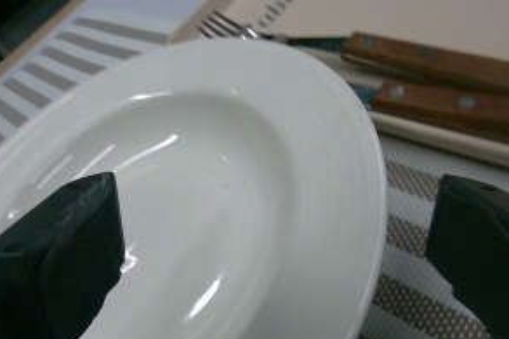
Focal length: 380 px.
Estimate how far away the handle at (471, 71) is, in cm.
15.2
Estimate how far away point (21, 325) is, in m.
0.07
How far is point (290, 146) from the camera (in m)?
0.14
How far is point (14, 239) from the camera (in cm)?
6.9
